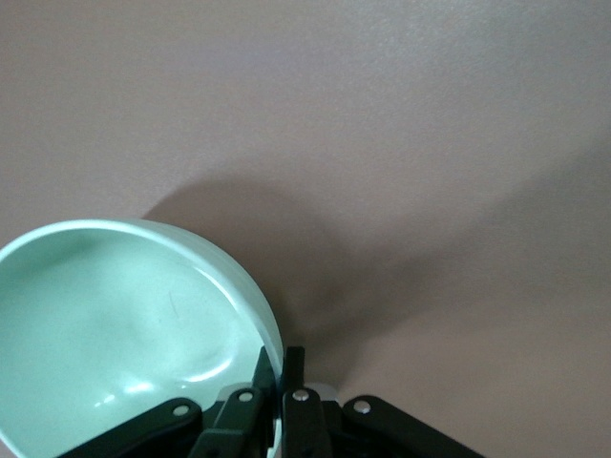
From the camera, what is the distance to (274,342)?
145mm

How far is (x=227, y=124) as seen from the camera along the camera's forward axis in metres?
0.17

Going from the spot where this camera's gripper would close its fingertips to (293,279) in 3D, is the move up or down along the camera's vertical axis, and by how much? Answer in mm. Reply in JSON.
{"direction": "up", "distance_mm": 36}

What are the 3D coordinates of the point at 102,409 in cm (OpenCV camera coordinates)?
(-10.3, 9.0, 18.3)

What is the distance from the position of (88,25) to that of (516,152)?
0.20 m

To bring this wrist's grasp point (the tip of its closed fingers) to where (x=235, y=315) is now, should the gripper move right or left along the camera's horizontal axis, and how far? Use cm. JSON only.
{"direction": "left", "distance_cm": 2.5}

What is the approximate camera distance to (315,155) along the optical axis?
0.543 feet

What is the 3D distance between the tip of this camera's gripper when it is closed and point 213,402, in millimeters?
55

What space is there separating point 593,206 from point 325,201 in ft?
0.37

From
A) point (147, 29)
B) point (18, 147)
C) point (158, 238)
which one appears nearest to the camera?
point (158, 238)

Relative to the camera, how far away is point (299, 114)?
6.38 inches

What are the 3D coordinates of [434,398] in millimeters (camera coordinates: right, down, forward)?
(63, 84, 183)

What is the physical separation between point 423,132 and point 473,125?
0.02 metres

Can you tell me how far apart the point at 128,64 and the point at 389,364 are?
0.618 feet

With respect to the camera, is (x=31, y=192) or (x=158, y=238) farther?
(x=31, y=192)

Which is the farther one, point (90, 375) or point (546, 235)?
point (90, 375)

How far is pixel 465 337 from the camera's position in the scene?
0.573 feet

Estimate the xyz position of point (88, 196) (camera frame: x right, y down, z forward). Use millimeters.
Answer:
(-110, -17, 184)

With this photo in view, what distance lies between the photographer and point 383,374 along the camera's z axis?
18.5cm

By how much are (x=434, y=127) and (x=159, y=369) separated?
0.594 feet

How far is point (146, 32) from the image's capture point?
0.16m

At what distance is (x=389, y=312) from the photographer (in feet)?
0.58

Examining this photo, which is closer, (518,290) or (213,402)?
(518,290)

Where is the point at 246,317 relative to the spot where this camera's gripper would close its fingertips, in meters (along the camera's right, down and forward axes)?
(-0.019, -0.018, 0.015)

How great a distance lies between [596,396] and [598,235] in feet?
0.26

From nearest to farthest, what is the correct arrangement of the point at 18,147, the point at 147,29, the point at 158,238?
1. the point at 158,238
2. the point at 147,29
3. the point at 18,147

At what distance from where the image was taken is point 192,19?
0.16 meters
